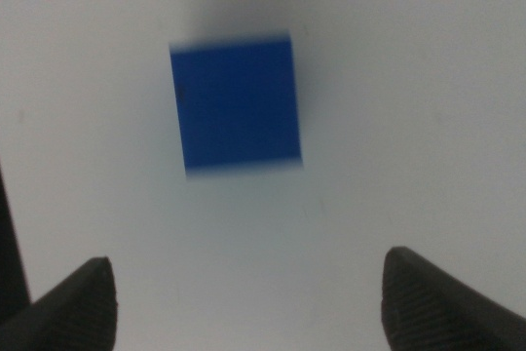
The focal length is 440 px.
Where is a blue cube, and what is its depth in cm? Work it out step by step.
Pixel: (232, 77)
Edge pixels: (178, 111), (296, 97)
Span in pixels = sqrt((296 - 178)^2 + (111 - 97)^2) = 119 px
True span: about 5.0 cm
Distance = focal length * true span / span in pixels = 440 * 5.0 / 119 = 18.5 cm
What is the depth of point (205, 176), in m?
0.245
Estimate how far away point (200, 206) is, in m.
0.248
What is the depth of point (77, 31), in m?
0.234
